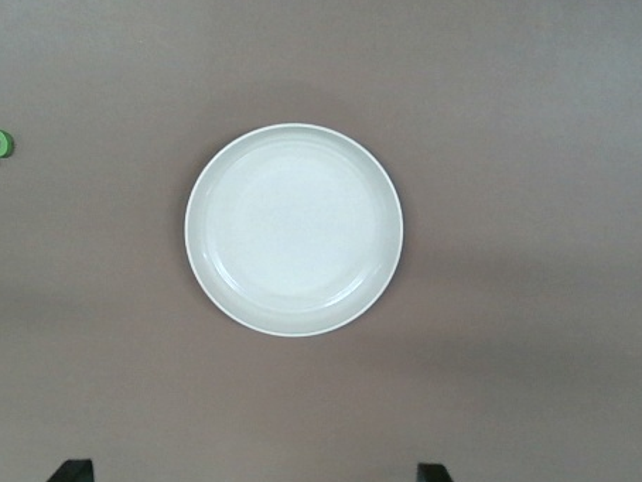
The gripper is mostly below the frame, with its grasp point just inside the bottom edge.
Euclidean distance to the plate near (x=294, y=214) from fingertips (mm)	369
